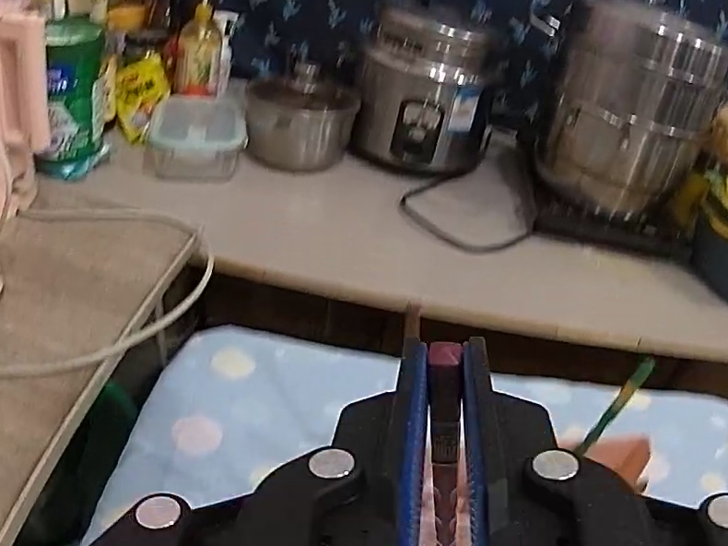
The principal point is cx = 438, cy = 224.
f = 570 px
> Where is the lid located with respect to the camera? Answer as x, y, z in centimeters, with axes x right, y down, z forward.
[-22.0, -18.5, 86.0]
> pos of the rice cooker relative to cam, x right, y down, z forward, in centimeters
[-3.0, -16.1, 87.4]
